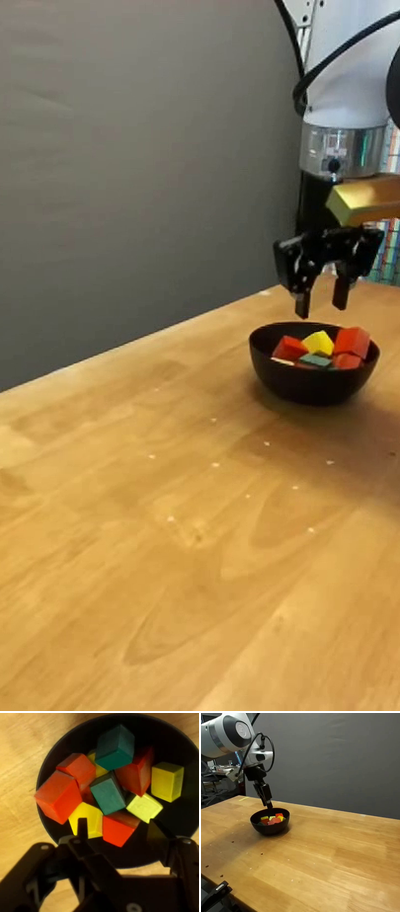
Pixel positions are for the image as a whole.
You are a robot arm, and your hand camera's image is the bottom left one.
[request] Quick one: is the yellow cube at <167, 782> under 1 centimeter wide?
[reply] nope
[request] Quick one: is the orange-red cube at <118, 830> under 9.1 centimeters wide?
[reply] yep
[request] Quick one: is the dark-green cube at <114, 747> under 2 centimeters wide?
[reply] nope
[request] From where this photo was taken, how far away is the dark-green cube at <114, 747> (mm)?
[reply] Its depth is about 187 millimeters.
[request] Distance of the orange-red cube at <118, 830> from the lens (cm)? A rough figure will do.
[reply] I'd estimate 24 centimeters.
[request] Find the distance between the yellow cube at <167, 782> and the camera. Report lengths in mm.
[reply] Roughly 215 millimeters.
